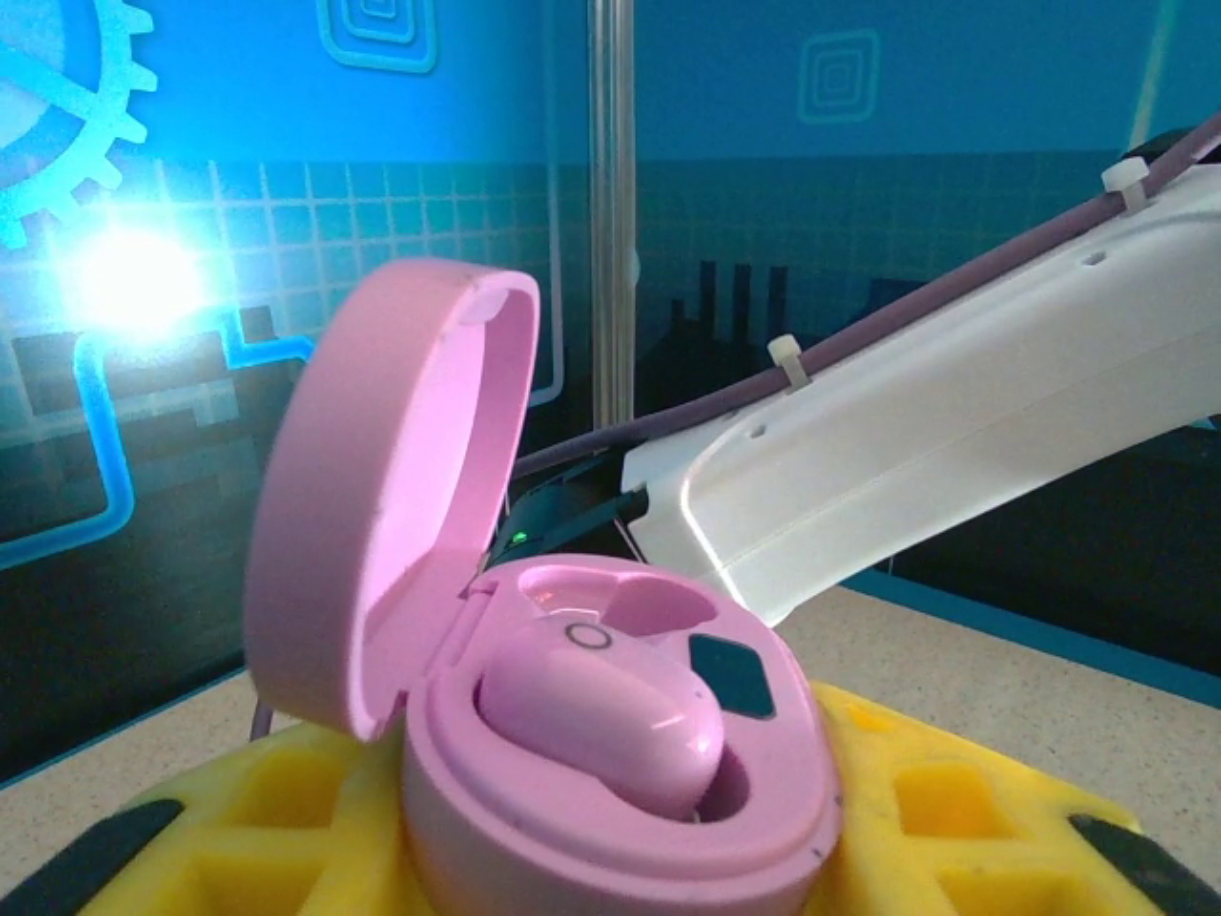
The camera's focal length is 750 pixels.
To hold on to the hinged lid with a single half-width crop, which side should I cut away, right or left? -> right
A lid slides in horizontally and hides the hinged lid only after hiding the purple earbud seen at (579, 691). From which side of the image does it enter: right or left? -> right
If y coordinates were measured upward from the bottom edge of the photo, which of the hinged lid or the purple earbud seen at (579, 691) would have the smaller y? -> the purple earbud
